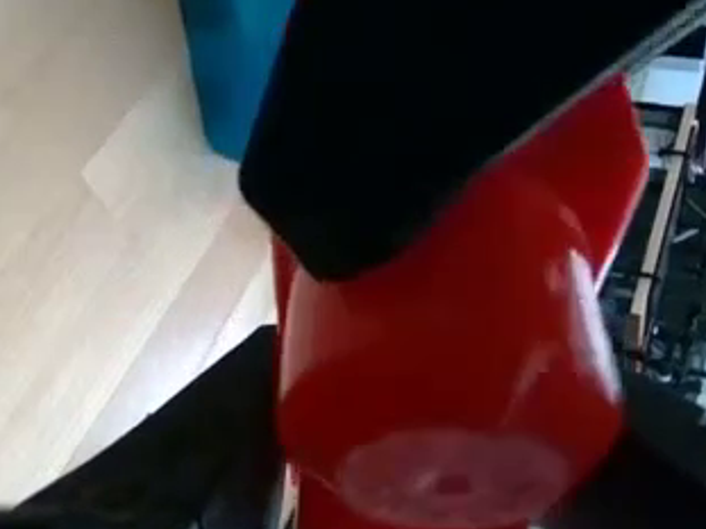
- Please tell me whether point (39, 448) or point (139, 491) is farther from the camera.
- point (39, 448)
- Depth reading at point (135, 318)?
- 34.3 centimetres
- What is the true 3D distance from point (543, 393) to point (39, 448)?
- 29.1 centimetres
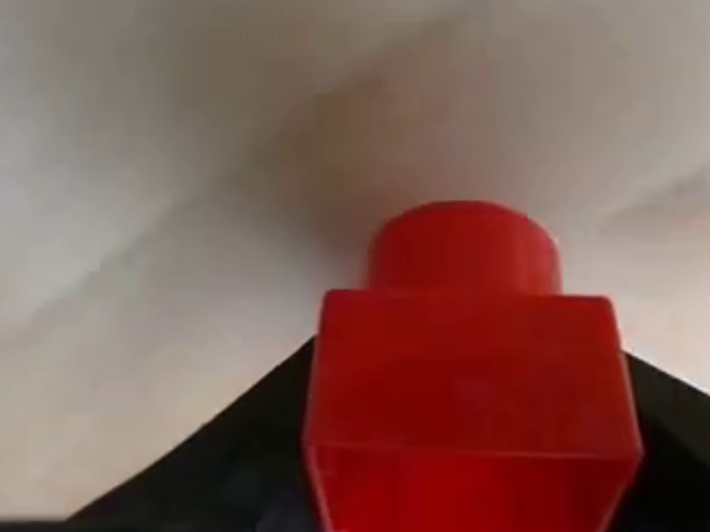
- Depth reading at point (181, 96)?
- 10.5 centimetres
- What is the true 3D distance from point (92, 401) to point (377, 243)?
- 6.8 centimetres
